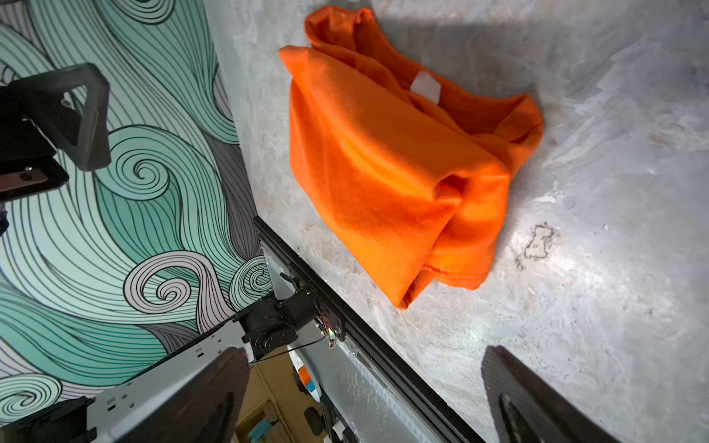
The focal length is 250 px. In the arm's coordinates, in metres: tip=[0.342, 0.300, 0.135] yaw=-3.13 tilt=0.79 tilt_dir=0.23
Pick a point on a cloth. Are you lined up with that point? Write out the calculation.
Cloth: pixel (404, 168)
Where the gripper would land if lowered vertically: (487, 225)
Offset right in the picture ~ -0.037 m
Offset up in the picture ~ 0.040 m
Picture right, in the arm's axes = (cos(yaw), sin(yaw)) = (cos(-3.13), sin(-3.13)) = (-1.000, -0.012)
Picture up, in the arm's axes = (-sin(yaw), cos(yaw)) = (0.012, -1.000)
Move = offset right * picture right + offset up * picture up = -0.037 * (-1.000, -0.012) + 0.040 * (0.012, -1.000) = (0.037, -0.040) m
Target = tip + move = (0.342, 0.300) + (0.037, -0.040) = (0.379, 0.260) m
Length of the move = sqrt(0.037**2 + (-0.040)**2) = 0.054 m
Lined up (within 0.02 m)? 0.054 >= 0.02, so no
